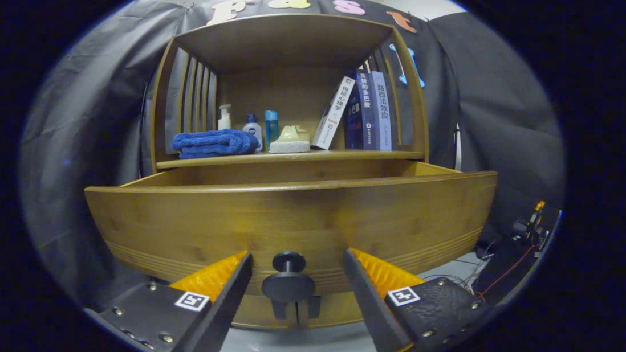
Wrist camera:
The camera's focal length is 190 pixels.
**Question:** Where in the image do you see the pump bottle, and how far from the camera (in mm)?
**Answer:** 224,116, 532 millimeters

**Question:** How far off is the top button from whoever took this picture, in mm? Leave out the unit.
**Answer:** not in view

**Question:** At which pixel can you see the round knob, and how far away, in mm?
**Answer:** 288,282, 106 millimeters

**Question:** Does this frame include the folded blue towel?
**Answer:** yes

